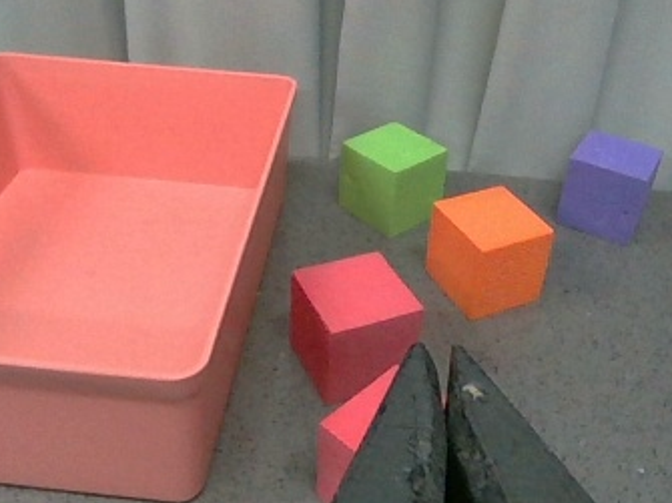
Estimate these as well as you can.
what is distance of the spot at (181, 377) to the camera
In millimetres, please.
344
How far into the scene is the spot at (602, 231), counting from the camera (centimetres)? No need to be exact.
63
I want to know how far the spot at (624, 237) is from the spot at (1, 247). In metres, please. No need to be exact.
0.47
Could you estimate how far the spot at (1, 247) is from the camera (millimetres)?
586
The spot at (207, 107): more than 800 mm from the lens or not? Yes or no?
No.
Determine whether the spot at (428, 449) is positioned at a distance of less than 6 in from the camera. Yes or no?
Yes.
